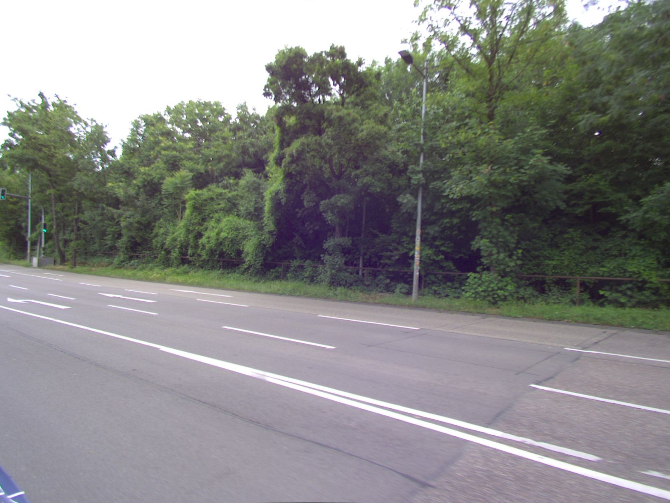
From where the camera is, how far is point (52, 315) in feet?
30.3

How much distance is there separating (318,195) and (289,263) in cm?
476

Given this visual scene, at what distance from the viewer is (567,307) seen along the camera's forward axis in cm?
1136

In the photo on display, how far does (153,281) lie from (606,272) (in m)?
21.4

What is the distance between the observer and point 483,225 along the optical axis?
47.4ft

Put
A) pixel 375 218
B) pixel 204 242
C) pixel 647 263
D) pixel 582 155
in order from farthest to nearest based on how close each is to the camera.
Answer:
pixel 204 242
pixel 375 218
pixel 582 155
pixel 647 263

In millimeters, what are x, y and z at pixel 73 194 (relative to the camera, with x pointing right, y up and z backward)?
(-25140, 5322, -38836)

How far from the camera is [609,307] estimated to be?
10928mm

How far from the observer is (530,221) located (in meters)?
12.7

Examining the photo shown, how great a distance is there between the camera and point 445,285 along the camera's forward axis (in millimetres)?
14913

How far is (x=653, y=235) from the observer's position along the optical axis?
12030mm

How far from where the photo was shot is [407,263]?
1600cm

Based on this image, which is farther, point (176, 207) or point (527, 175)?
point (176, 207)

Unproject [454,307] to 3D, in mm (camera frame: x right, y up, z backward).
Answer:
(3536, -1621, -12613)

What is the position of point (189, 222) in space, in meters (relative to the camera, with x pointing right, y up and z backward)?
(-8.85, 1.70, -24.89)

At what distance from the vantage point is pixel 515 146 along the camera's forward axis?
12479mm

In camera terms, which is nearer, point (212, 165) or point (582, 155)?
point (582, 155)

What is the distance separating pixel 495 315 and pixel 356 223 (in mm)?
7646

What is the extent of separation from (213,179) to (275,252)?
491 inches

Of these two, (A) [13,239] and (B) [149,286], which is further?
(A) [13,239]

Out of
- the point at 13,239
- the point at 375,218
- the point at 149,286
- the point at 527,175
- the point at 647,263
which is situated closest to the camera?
the point at 647,263

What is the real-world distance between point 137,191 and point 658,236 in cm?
3096

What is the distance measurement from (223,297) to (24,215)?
46.5m
